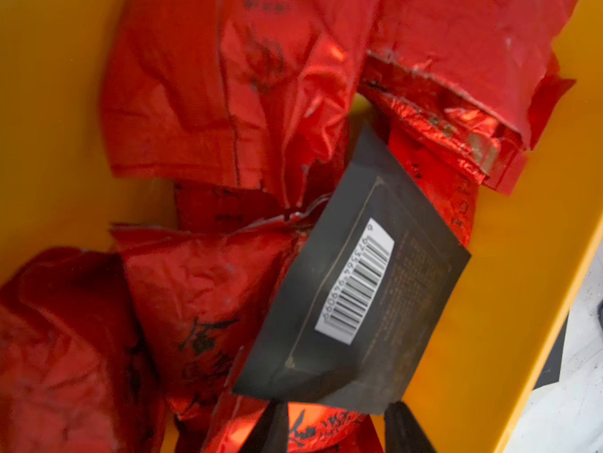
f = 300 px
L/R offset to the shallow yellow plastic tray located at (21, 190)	left by 5.9 cm
